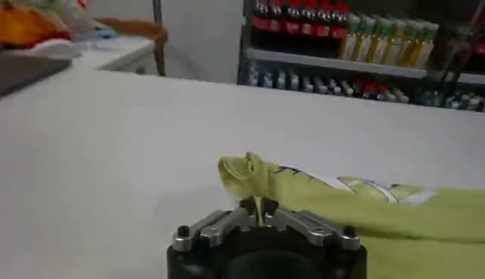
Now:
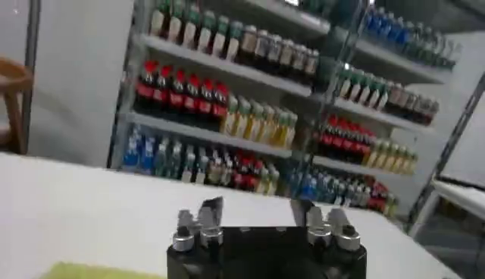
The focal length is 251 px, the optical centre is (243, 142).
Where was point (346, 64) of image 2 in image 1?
out of view
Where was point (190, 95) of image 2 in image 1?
[307, 21]
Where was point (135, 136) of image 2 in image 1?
[254, 73]
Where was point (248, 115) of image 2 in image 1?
[372, 33]
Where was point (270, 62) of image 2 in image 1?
out of view
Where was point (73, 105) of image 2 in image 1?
[194, 53]
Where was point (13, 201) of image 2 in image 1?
[221, 109]
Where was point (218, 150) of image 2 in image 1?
[335, 79]
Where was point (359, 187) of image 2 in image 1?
out of view
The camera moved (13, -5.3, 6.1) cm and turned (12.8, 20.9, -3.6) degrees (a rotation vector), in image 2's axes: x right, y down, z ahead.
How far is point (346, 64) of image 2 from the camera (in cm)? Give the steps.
Same point in image 1: out of view, so can't triangulate
Estimated depth ≈ 123.9 cm
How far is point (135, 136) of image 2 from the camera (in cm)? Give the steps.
Same point in image 1: (254, 73)
Lens distortion: small
Corrected for the turn = (254, 73) rotated by (-12.8, -20.9, 3.6) degrees = (163, 127)
Parallax in x = 163 − 135 = 28 px
Pixels from centre = 163 − 243 = -80 px
Depth = (focal length × move right − pixels from centre × move ahead) / parallax = (251 × 13 − (-80) × 6.1) / 28 = (3263 − (-488)) / 28 = 3751 / 28 = 134.0 cm
